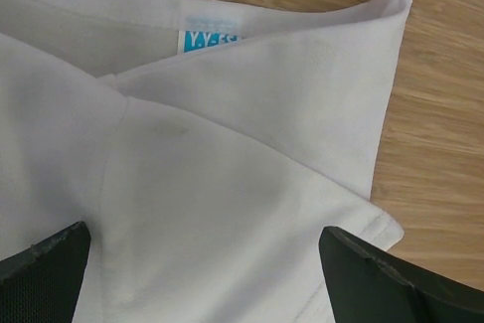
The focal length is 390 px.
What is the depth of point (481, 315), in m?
0.062
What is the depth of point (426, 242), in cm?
21.5
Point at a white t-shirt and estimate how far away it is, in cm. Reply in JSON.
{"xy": [52, 107], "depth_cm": 13.1}
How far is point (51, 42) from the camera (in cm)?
13.3
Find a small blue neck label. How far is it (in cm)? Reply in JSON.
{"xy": [191, 40], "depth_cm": 14.8}
